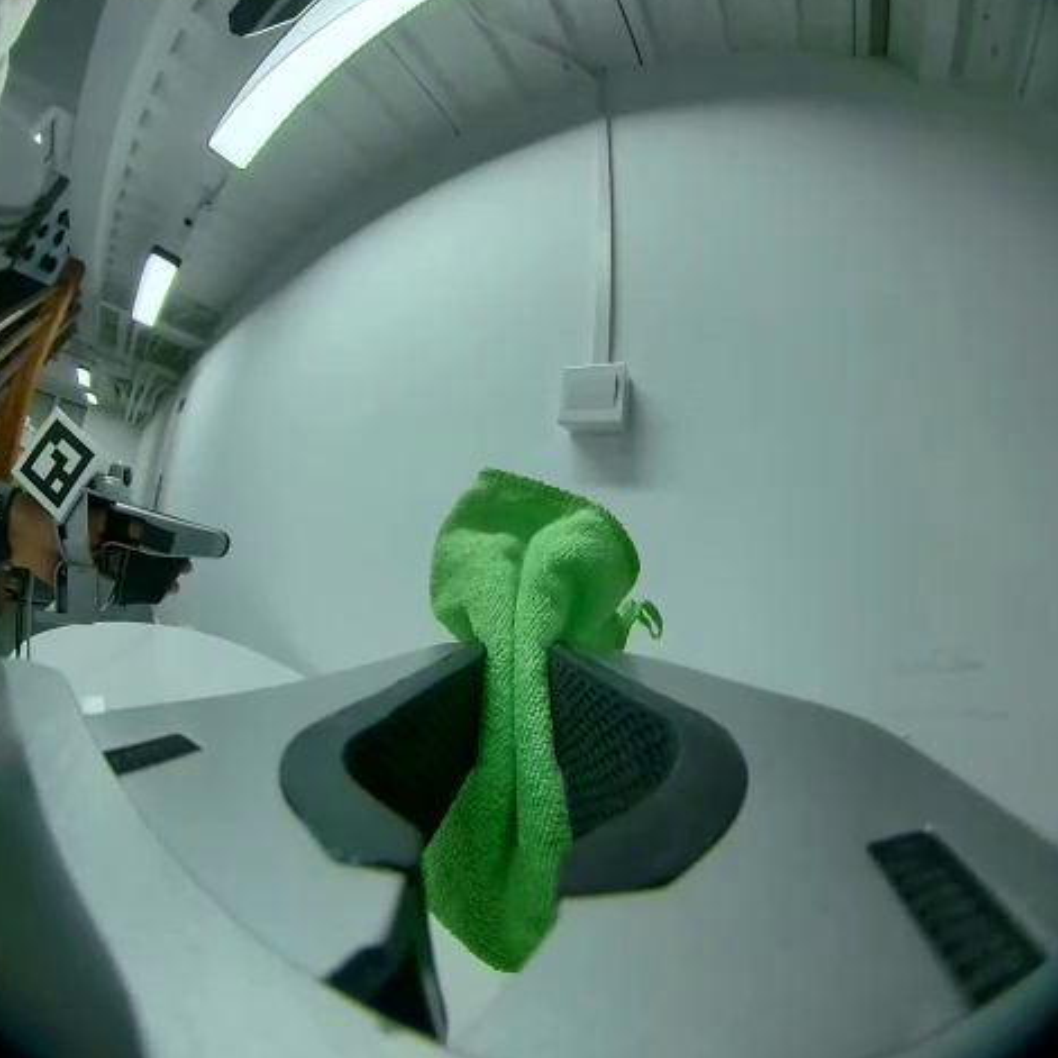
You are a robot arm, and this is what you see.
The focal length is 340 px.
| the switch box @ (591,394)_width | 3.6 inches |
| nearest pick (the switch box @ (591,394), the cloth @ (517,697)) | the cloth |
